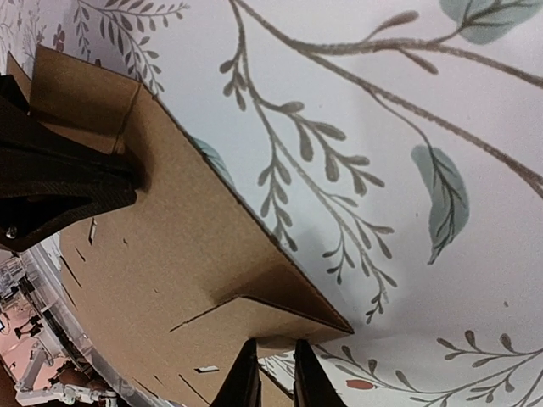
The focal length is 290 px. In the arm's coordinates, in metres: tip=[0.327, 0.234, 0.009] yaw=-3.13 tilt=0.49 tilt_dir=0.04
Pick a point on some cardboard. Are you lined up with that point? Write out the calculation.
Cardboard: pixel (181, 277)
Where the gripper would land: (282, 341)
Gap right in the image ≈ -0.046 m
Gap up in the image ≈ 0.013 m
Image right, in the arm's axes = (cos(yaw), sin(yaw)) = (cos(-3.13), sin(-3.13)) = (-1.000, -0.012)
Image up, in the arm's axes = (-sin(yaw), cos(yaw)) = (0.012, -1.000)
Move = gap right × image right + gap up × image up = -0.046 × (-1.000, -0.012) + 0.013 × (0.012, -1.000) = (0.046, -0.012) m
Goal = tip + move = (0.327, 0.234) + (0.046, -0.012) = (0.373, 0.222) m
Distance to move = √(0.046² + (-0.012)²) = 0.048 m
Lined up (within 0.02 m)? 0.048 ≥ 0.02, so no
